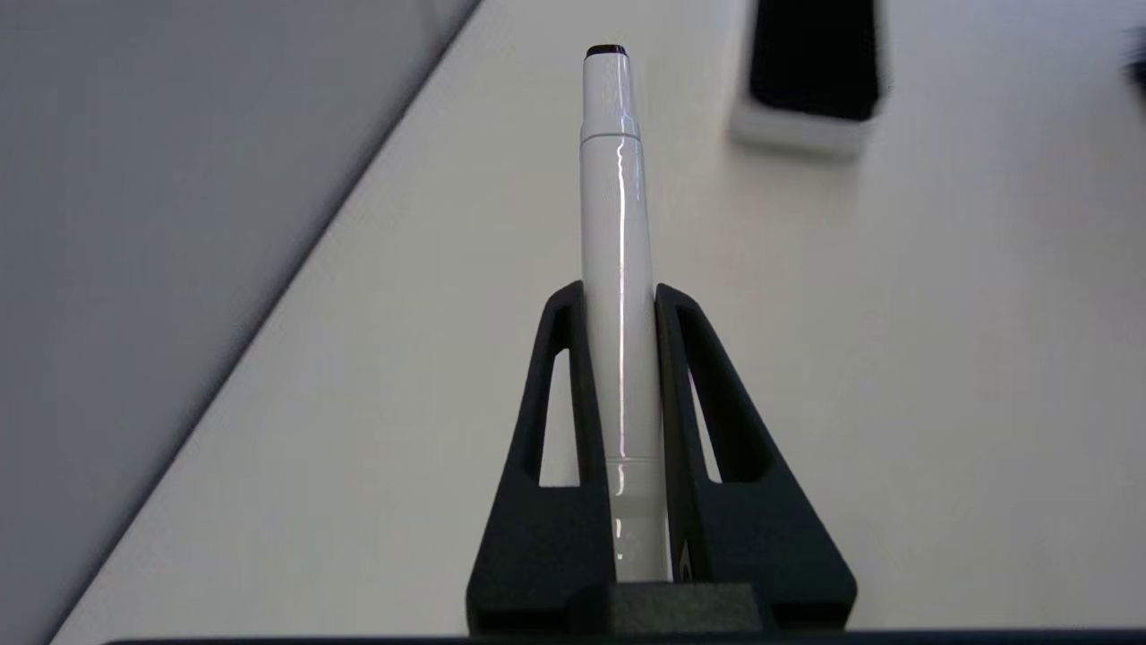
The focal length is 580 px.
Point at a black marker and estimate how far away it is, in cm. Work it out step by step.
Location: (617, 268)
Edge pixels: (587, 316), (653, 311)
Size in pixels = √((653 - 587)² + (316 - 311)²) = 66 px
Real size ≈ 1.4 cm
Distance from the camera = focal length × real size / size in pixels = 580 × 1.4 / 66 = 12.3 cm
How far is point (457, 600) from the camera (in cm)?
17.2
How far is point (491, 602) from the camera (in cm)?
6.7
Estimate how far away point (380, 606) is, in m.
0.173
